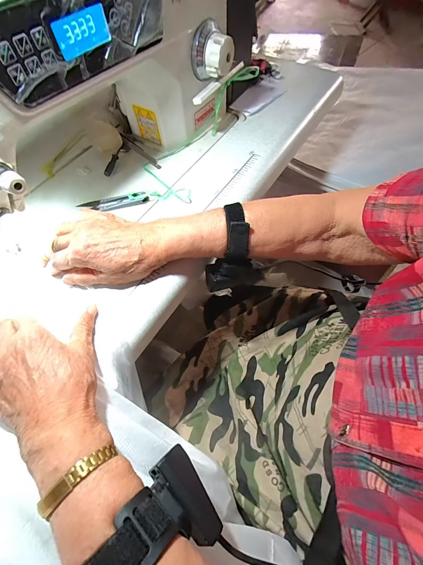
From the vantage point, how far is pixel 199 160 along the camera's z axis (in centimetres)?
41.7

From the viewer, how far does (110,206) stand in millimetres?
370

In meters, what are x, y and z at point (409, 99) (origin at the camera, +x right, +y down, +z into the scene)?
(0.464, -0.429, 0.631)

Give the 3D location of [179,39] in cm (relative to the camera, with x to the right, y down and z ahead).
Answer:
(-3.9, -29.6, 32.7)

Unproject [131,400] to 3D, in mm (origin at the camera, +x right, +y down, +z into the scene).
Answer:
(-86, 127, 289)

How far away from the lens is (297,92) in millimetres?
467

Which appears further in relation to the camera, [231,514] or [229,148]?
[229,148]

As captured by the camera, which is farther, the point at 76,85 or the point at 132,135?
the point at 132,135

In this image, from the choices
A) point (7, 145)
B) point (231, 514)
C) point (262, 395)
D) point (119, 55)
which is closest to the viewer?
point (7, 145)

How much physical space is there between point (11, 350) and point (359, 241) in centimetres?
34.4

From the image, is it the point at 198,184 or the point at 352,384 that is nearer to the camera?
the point at 352,384

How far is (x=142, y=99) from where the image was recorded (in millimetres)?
357

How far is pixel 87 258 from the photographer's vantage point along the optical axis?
0.281 meters

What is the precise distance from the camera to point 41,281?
13.61 inches

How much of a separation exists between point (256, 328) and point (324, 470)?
0.234 metres

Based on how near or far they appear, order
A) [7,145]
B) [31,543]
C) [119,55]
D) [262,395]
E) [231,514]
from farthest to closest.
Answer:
[262,395] → [231,514] → [119,55] → [7,145] → [31,543]

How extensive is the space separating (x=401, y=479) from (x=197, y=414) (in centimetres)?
29.2

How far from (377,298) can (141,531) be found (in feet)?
0.864

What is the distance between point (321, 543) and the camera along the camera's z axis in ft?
0.863

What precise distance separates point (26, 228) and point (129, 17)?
26.5cm

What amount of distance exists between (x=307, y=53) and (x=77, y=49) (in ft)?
4.016

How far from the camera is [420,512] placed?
0.564 feet

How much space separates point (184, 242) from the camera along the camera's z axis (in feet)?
0.961
